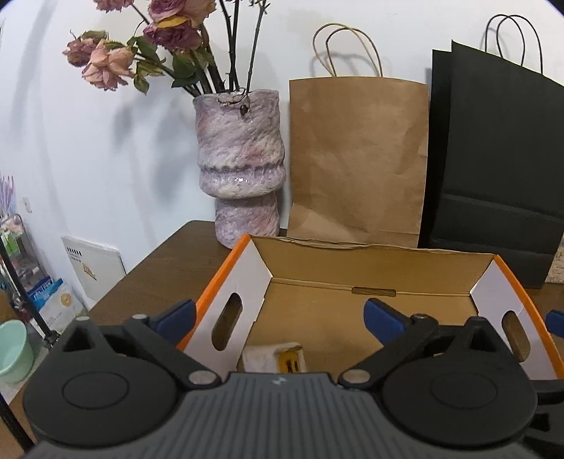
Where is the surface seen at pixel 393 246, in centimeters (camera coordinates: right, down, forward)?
(13.0, 1.3, 28.4)

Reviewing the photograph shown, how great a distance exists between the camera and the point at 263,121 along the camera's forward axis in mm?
321

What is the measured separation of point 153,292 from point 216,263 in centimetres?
10.5

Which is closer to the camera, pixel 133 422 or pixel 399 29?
pixel 133 422

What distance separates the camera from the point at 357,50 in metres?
0.32

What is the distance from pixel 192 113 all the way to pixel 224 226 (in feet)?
0.77

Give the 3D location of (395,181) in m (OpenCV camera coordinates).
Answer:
(0.155, -0.074, 0.329)

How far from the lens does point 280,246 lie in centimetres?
31.5

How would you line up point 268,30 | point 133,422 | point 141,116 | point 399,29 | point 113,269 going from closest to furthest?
1. point 133,422
2. point 399,29
3. point 268,30
4. point 141,116
5. point 113,269

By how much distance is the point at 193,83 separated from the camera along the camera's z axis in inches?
11.84

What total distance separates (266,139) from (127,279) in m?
0.29

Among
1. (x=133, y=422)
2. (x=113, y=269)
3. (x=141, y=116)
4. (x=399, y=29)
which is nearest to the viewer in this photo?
(x=133, y=422)

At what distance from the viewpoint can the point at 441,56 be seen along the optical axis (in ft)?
0.80

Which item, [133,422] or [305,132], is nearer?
[133,422]

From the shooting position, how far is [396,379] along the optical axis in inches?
2.18

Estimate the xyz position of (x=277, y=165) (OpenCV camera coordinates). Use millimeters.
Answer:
(-5, -99, 366)

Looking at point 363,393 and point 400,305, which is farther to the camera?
point 400,305

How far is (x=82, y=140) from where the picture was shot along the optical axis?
0.55m

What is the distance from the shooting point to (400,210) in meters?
0.34

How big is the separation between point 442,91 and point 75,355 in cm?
40.4

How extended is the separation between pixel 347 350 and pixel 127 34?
2.313ft

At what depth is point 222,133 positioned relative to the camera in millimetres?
313

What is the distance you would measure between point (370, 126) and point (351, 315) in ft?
0.79
